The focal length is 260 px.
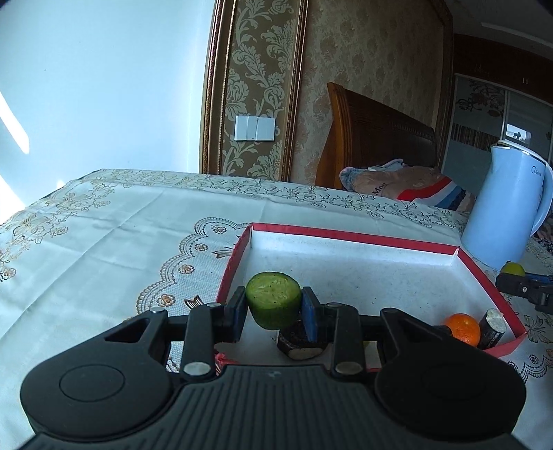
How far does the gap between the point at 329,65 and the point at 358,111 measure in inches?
11.11

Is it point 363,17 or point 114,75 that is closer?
point 114,75

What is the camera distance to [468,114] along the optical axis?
2.504 meters

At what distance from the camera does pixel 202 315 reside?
92mm

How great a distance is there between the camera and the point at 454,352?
0.186 ft

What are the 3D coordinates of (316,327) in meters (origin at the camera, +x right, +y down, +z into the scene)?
(0.017, 0.039, 0.099)

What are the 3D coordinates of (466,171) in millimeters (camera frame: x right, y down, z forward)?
(2627, -804, 2741)

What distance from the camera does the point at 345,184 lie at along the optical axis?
115.0cm

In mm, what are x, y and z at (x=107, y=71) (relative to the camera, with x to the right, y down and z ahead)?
(-502, -478, 549)

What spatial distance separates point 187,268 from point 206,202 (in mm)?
194

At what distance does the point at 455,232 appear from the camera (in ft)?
1.542

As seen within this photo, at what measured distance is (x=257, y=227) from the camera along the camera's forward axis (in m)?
0.311

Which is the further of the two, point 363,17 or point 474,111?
point 474,111

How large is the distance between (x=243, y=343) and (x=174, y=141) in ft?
2.504

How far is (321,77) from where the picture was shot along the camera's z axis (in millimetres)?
1062

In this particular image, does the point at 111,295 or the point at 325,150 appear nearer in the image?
the point at 111,295

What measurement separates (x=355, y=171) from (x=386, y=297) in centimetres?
102.3

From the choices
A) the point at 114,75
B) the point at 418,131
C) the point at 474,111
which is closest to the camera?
the point at 114,75

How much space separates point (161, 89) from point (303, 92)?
62.9 cm

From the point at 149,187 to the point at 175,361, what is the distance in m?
0.415

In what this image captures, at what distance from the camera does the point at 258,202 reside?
1.542ft

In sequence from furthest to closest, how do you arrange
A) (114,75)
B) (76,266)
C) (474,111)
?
(474,111) → (114,75) → (76,266)

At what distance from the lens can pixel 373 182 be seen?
106.6 centimetres
